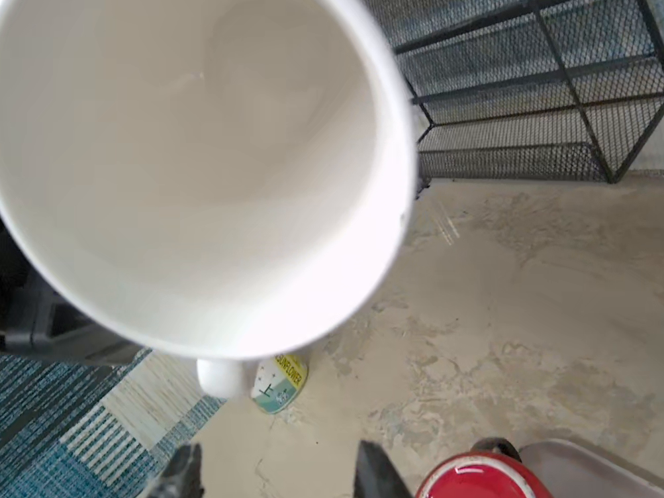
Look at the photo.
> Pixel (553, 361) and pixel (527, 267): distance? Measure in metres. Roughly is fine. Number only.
0.13
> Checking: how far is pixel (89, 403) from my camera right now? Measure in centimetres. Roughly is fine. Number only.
62
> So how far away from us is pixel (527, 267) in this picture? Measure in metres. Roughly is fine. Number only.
0.52
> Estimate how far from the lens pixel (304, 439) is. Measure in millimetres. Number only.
510
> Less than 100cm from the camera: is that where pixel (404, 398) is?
yes
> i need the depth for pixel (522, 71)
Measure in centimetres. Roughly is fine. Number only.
56
